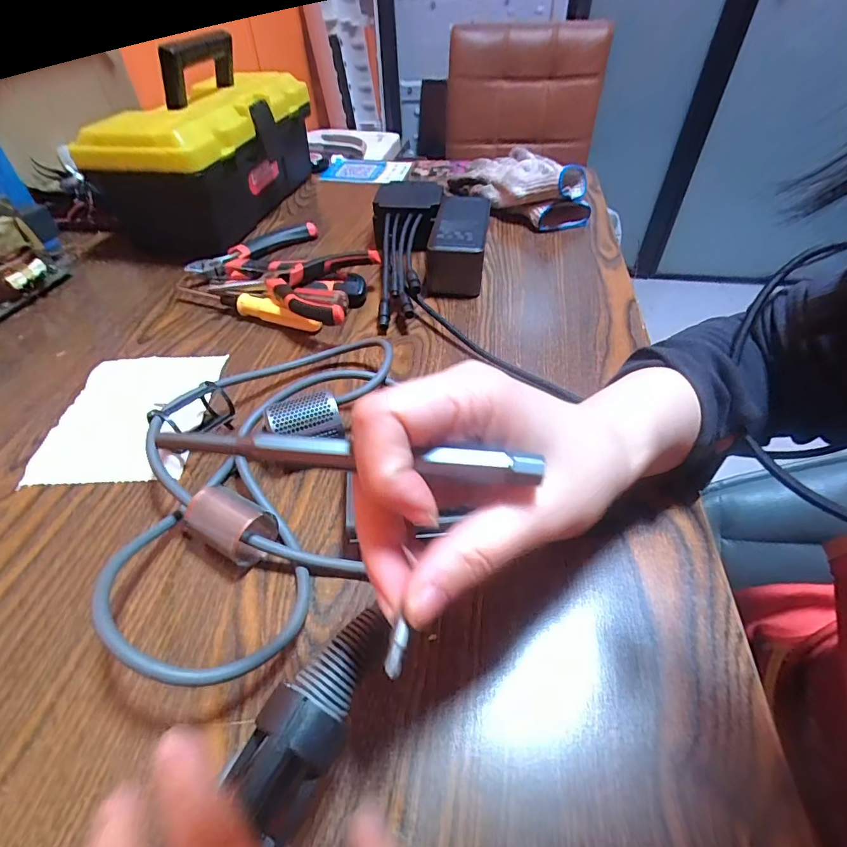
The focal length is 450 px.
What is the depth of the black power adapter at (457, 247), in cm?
46.4
